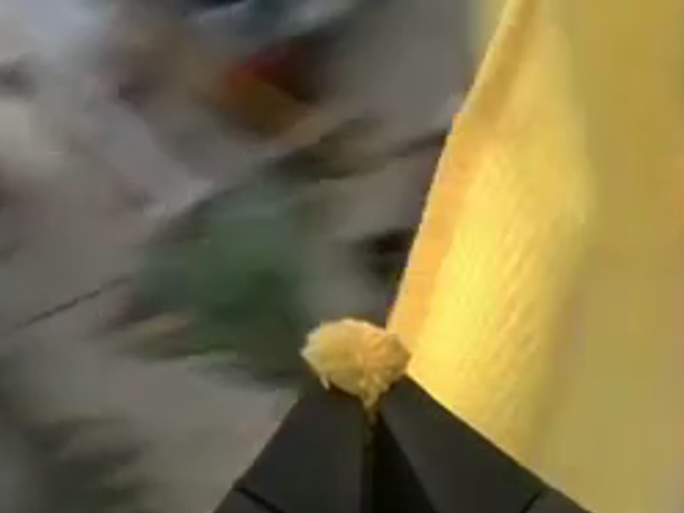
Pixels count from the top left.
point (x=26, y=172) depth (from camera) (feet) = 11.9
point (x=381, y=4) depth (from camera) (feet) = 14.1
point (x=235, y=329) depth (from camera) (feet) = 1.8
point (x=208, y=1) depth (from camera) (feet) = 13.3
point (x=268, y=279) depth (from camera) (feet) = 1.8
